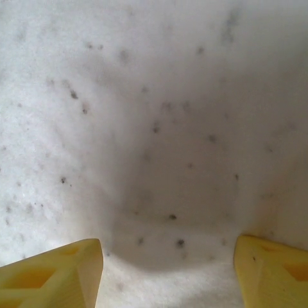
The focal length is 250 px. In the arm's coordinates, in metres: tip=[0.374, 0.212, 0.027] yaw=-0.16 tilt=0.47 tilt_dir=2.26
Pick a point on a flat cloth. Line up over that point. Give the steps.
Flat cloth: at (165, 115)
Where the gripper would land: (169, 249)
Gap right in the picture ≈ 0.001 m
Gap up in the picture ≈ 0.049 m
Picture right, in the arm's axes = (cos(yaw), sin(yaw)) = (cos(-0.16), sin(-0.16)) = (0.987, -0.159)
Picture up, in the arm's axes = (-sin(yaw), cos(yaw)) = (0.159, 0.987)
Move = gap right × picture right + gap up × picture up = 0.001 × (0.987, -0.159) + 0.049 × (0.159, 0.987) = (0.009, 0.048) m
New position = tip + move = (0.374, 0.212) + (0.009, 0.048) = (0.383, 0.260) m
Length of the move = √(0.009² + 0.048²) = 0.049 m
Already lined up (within 0.02 m)? 0.049 ≥ 0.02, so no
